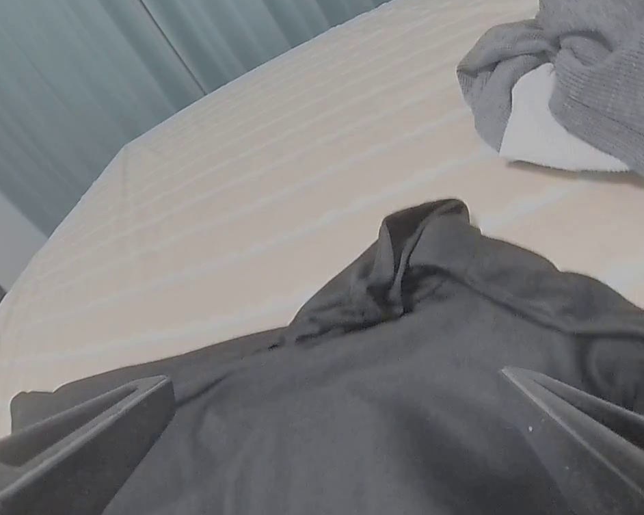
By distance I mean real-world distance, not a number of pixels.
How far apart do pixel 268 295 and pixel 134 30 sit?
4.802ft

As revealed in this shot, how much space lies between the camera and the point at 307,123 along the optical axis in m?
0.492

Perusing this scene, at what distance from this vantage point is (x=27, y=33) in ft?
3.652

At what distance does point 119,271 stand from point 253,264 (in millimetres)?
269

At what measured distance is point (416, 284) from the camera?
21.1 cm

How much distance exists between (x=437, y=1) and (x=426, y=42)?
0.273m

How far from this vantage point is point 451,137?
309mm

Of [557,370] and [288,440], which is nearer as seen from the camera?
[557,370]

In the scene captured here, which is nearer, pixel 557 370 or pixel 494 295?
pixel 557 370

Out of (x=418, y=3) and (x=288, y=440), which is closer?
(x=288, y=440)

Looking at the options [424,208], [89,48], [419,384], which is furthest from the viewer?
[89,48]

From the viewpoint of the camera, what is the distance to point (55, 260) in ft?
2.283

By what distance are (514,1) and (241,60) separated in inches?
43.09

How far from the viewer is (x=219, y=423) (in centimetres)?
22.5

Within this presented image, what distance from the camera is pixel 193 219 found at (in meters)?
0.459

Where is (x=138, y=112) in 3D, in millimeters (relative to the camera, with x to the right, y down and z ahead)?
(-846, -638, 1419)

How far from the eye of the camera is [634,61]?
141 mm

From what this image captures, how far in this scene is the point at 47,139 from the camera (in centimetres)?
153.0

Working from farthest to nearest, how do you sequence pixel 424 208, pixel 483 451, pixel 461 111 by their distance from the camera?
1. pixel 461 111
2. pixel 424 208
3. pixel 483 451

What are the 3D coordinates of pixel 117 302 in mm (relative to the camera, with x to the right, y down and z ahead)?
(-257, 63, 414)

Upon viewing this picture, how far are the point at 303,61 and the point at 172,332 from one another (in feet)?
2.339

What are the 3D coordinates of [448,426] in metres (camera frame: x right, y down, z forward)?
(0.060, 0.082, 0.159)

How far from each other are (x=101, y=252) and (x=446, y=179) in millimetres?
567
